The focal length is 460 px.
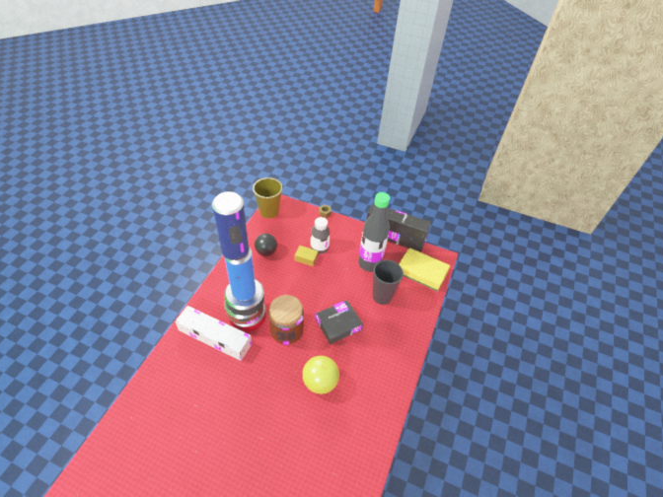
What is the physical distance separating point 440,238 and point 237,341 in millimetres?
1490

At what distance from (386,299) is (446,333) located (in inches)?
36.61

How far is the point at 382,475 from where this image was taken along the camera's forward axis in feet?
2.822

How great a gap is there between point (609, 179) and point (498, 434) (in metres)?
1.218

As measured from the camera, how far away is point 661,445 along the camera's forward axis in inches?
66.13

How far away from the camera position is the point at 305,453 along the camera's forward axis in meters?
0.876

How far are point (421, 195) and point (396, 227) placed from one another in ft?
4.294

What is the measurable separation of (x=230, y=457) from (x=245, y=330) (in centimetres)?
26.5

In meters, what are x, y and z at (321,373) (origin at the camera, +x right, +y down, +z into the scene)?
(-0.022, 0.248, 0.909)

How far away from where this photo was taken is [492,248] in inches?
87.70

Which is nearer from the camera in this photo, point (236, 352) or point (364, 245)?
point (236, 352)

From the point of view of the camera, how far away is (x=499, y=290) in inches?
81.49

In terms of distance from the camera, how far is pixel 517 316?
1.989 meters

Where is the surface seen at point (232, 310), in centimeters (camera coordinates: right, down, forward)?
(-21.2, 13.2, 96.7)

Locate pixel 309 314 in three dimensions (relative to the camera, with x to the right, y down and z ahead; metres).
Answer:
(-0.053, 0.154, 1.073)

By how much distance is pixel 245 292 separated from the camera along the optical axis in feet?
3.068

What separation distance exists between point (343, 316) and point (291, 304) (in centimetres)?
13.7

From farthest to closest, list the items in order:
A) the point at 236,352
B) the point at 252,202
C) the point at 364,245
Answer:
the point at 252,202
the point at 364,245
the point at 236,352

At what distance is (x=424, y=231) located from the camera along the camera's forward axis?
3.780 feet

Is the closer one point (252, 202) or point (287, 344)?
point (287, 344)

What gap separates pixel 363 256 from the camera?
3.712ft

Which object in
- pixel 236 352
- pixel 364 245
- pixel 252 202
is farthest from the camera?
pixel 252 202

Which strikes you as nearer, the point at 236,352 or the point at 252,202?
the point at 236,352
